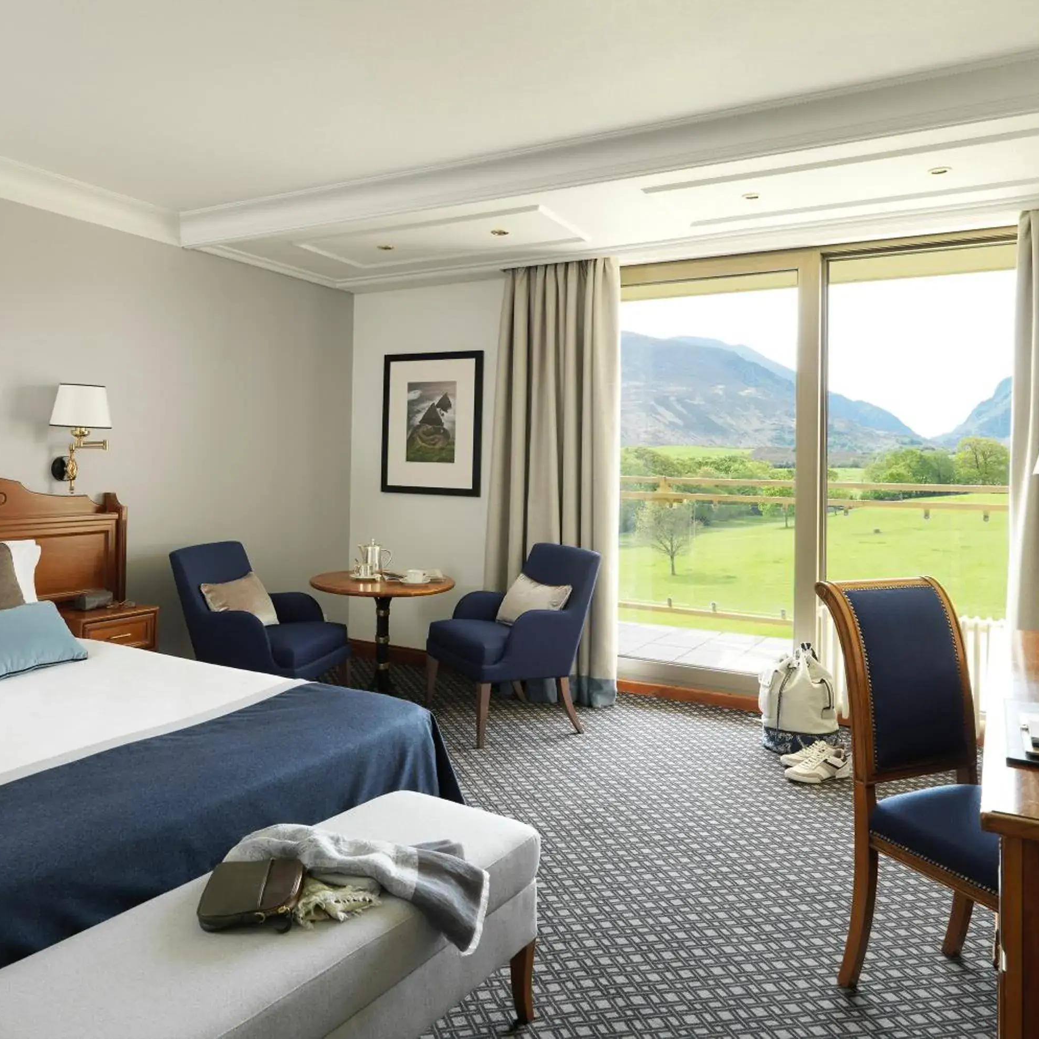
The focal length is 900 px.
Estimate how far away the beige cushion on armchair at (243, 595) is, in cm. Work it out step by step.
Edges: (203, 599), (271, 599)
Physical span across the line of sight ≈ 34.3 cm
Span in the image = 271 - 203 = 68 px
Depth = focal length * physical span / span in the image = 900 * 34.3 / 68 = 454.0 cm
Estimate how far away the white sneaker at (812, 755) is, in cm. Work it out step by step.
Edges: (781, 765), (832, 743)
Physical span across the line of sight ≈ 25.5 cm
Span in the image = sqrt((832 - 781)^2 + (765 - 743)^2) = 56 px
Depth = focal length * physical span / span in the image = 900 * 25.5 / 56 = 409.8 cm
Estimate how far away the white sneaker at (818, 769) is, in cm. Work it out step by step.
Edges: (784, 776), (851, 763)
Physical span across the line of sight ≈ 29.8 cm
Span in the image = sqrt((851 - 784)^2 + (776 - 763)^2) = 68 px
Depth = focal length * physical span / span in the image = 900 * 29.8 / 68 = 394.4 cm
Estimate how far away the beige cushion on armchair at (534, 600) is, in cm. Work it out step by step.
Edges: (501, 599), (568, 599)
Physical span across the line of sight ≈ 35.6 cm
Span in the image = 568 - 501 = 67 px
Depth = focal length * physical span / span in the image = 900 * 35.6 / 67 = 478.2 cm
